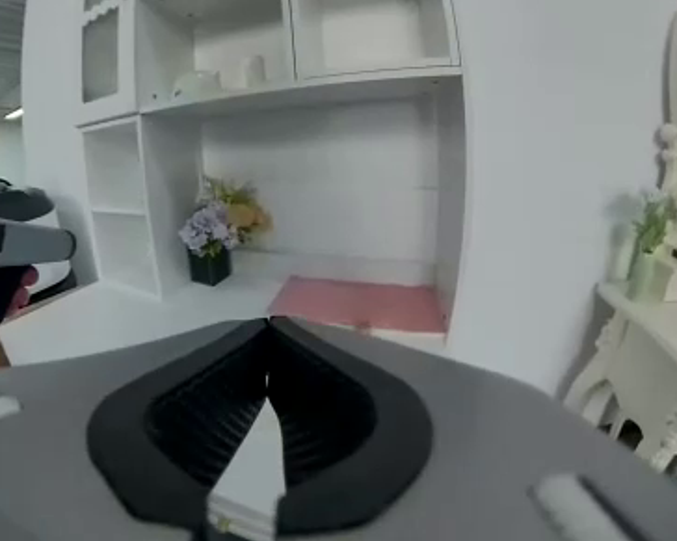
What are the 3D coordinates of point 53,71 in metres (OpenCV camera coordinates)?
(-1.645, -1.051, 0.808)

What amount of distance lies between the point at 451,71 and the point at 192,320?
986mm

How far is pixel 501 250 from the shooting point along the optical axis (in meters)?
0.79

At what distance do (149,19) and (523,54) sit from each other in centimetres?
112.4

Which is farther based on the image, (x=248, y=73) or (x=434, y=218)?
(x=434, y=218)

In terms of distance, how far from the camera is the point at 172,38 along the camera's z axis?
60.5 centimetres

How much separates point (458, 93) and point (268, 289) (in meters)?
0.86

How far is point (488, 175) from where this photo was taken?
0.71 meters

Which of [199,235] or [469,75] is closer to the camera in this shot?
[469,75]

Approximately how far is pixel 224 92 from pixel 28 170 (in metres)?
1.92

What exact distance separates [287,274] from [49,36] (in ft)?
6.74

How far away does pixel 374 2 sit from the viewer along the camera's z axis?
25.15 inches

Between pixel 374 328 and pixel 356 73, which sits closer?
pixel 356 73

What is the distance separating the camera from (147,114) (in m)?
0.63

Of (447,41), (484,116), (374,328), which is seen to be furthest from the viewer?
(374,328)

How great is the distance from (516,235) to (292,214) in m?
0.72

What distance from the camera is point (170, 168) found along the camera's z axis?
778 mm

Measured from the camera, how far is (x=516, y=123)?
2.079 feet

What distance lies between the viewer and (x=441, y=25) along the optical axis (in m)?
0.49

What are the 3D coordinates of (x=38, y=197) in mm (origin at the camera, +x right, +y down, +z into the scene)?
(-1505, -256, 895)

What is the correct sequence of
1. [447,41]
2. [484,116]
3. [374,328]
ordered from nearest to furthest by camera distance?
[447,41] → [484,116] → [374,328]

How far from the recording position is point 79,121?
618mm

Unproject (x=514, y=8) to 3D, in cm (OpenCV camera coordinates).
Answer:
(51.6, -62.6, 49.2)
